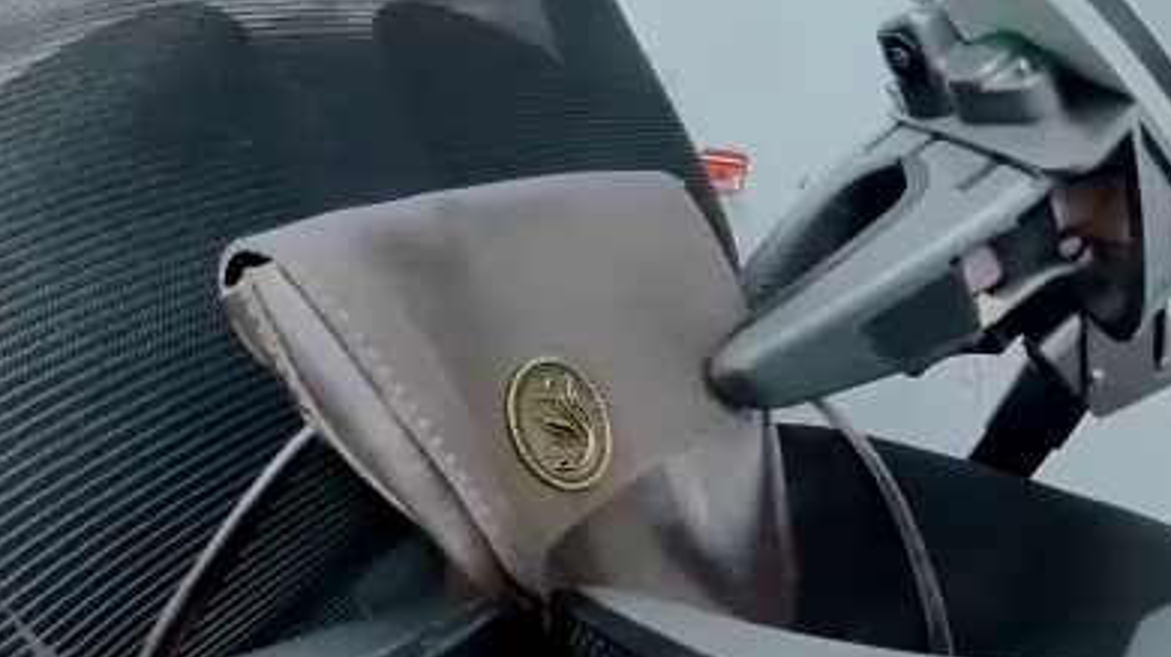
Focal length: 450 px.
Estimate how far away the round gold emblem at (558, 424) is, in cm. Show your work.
Physical span ~ 3.2 cm
Edges: (558, 361), (558, 490)
Span in the image = 490 - 361 = 129 px
Distance = focal length * physical span / span in the image = 450 * 3.2 / 129 = 11.2 cm
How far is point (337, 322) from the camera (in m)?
0.084
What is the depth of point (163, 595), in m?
0.101
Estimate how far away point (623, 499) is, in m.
0.117
